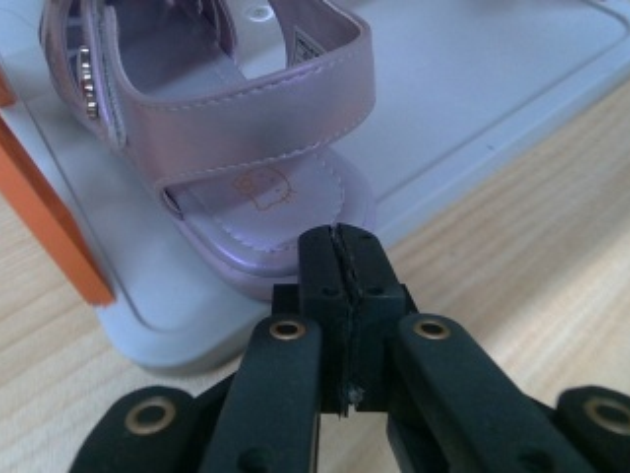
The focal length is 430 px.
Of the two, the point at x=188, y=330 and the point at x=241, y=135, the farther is the point at x=188, y=330.
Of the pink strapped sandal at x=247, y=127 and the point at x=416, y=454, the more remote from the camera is the pink strapped sandal at x=247, y=127.
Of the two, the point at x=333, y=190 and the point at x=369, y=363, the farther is the point at x=333, y=190.
